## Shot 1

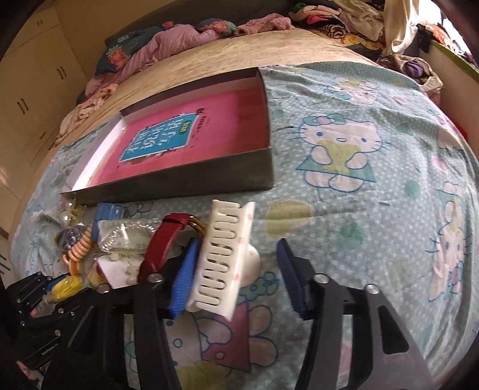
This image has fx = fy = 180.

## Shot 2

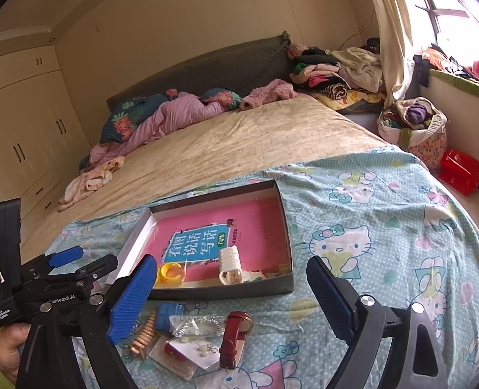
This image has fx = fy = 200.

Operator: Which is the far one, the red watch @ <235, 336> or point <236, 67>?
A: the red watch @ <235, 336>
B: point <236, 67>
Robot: B
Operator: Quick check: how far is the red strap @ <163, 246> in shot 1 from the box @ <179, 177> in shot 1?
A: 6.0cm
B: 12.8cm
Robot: A
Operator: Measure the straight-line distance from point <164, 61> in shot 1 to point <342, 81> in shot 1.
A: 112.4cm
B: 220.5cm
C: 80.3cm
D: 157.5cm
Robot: A
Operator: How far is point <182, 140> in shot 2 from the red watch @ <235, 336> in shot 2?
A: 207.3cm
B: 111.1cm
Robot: B
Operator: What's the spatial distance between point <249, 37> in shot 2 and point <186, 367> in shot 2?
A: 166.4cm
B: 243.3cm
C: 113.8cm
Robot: B
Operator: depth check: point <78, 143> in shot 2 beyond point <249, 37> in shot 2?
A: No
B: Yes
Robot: B
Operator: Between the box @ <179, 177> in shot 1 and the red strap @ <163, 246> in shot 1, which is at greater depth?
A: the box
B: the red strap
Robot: A
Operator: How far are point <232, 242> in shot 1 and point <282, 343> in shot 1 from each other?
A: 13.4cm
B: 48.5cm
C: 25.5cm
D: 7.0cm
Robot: D
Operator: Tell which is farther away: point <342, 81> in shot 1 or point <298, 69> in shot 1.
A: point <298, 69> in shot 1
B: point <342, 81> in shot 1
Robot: A
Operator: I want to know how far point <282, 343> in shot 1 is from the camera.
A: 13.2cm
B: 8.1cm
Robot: B
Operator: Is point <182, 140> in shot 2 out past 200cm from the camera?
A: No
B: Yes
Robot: A
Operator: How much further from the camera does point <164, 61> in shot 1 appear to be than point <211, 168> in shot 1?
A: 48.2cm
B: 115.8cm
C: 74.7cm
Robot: C
